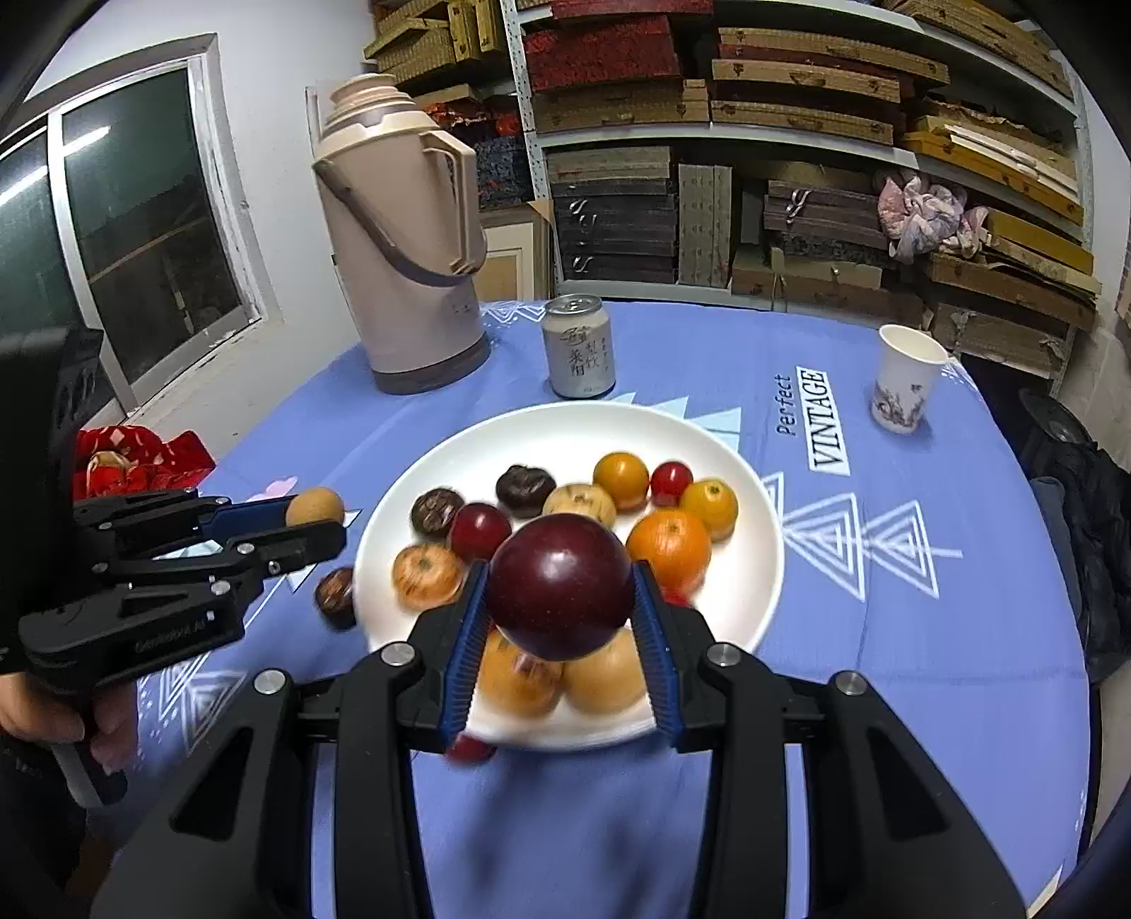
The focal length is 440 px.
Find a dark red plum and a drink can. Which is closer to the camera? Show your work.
Dark red plum: pixel (560, 587), depth: about 10.1 cm
Drink can: pixel (580, 347), depth: about 38.2 cm
Depths: 10.1 < 38.2
Answer: dark red plum
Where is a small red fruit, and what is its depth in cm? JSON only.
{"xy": [471, 748], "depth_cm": 16.9}
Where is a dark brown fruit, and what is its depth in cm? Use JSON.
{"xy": [334, 598], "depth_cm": 24.6}
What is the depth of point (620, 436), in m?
0.333
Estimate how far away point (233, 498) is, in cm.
37.5
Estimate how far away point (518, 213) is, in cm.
120.1
